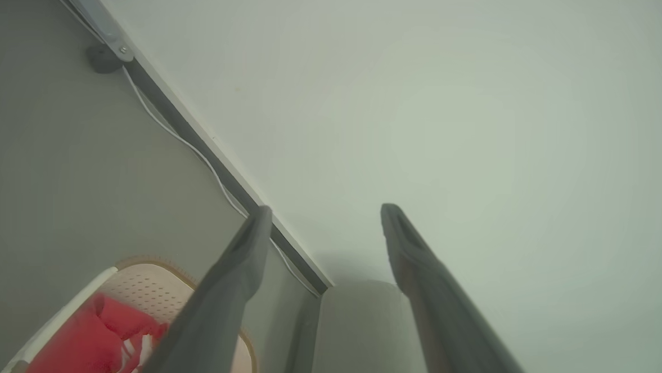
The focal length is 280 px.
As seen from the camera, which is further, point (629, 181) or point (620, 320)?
point (620, 320)

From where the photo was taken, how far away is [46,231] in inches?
15.52

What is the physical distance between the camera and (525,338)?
3.240 feet

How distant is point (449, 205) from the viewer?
71.9 cm

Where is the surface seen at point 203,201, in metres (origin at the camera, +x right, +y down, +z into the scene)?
(-0.318, 0.039, 0.687)

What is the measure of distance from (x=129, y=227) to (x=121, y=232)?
0.017 m

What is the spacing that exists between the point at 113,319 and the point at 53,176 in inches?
10.24

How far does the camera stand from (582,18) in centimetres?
46.3

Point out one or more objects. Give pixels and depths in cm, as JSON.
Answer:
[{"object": "basket", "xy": [145, 284], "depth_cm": 40.3}, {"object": "clothing", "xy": [84, 343], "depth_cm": 32.2}]

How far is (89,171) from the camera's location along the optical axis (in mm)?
483

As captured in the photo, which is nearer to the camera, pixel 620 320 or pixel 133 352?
pixel 133 352

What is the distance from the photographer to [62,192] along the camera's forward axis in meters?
0.433

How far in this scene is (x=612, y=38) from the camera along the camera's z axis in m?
0.469

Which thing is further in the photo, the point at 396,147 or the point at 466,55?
the point at 396,147

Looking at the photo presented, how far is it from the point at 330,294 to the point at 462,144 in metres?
0.533

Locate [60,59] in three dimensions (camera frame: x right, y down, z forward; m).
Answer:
(-0.523, -0.246, 0.507)

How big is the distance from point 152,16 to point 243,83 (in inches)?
9.01

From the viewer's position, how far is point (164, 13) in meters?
0.563
